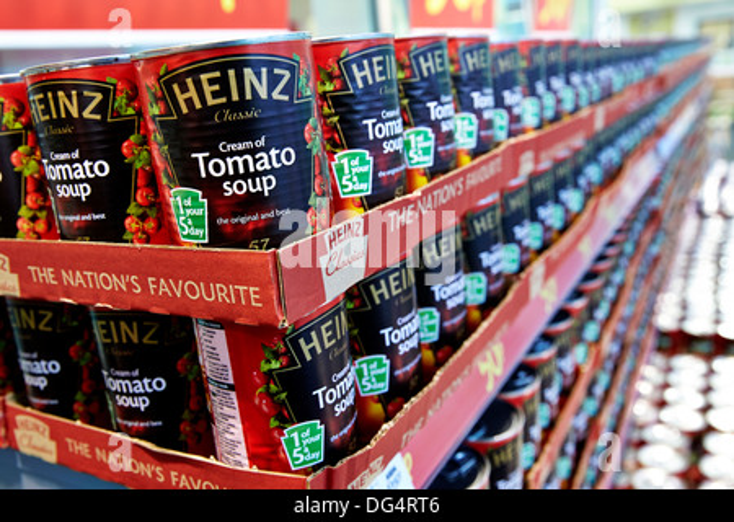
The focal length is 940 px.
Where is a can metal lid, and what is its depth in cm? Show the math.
Position in the image: (222, 44)
Edges: (132, 56), (310, 35)
Apparent size = √((310 - 132)² + (56 - 35)²) = 179 px
Real size ≈ 7.5 cm
Depth = focal length × real size / apparent size = 940 × 7.5 / 179 = 39.4 cm
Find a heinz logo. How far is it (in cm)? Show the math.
Position in the image: (232, 82)
Edges: (163, 90), (297, 75)
Apparent size = √((297 - 163)² + (90 - 75)²) = 135 px
Real size ≈ 5.5 cm
Depth = focal length × real size / apparent size = 940 × 5.5 / 135 = 38.3 cm
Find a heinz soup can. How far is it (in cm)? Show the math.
Position in the image: (237, 141)
Edges: (207, 44), (268, 248)
Apparent size = √((268 - 207)² + (248 - 44)²) = 213 px
Real size ≈ 8.9 cm
Depth = focal length × real size / apparent size = 940 × 8.9 / 213 = 39.3 cm
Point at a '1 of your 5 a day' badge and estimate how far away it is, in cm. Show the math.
Position in the image: (191, 214)
Edges: (181, 188), (199, 242)
Apparent size = √((199 - 181)² + (242 - 188)²) = 57 px
Real size ≈ 2.4 cm
Depth = focal length × real size / apparent size = 940 × 2.4 / 57 = 39.6 cm
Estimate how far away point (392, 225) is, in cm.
45.5
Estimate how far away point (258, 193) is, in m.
0.391
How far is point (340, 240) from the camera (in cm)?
40.9
